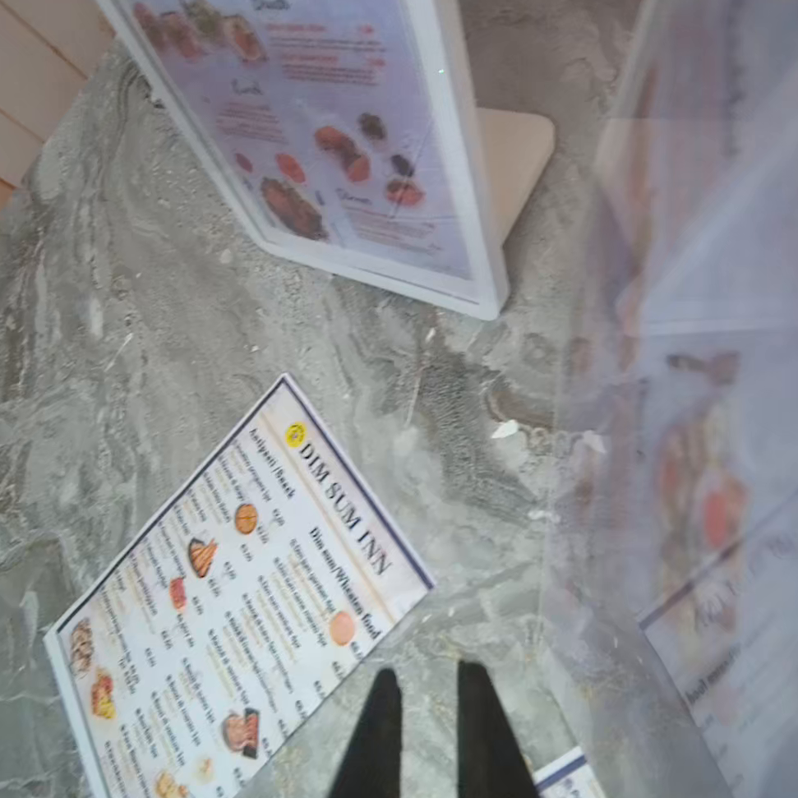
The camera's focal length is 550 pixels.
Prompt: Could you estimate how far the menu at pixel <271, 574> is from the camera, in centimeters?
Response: approx. 28.6 cm

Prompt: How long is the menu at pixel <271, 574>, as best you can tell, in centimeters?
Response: approx. 21.1 cm

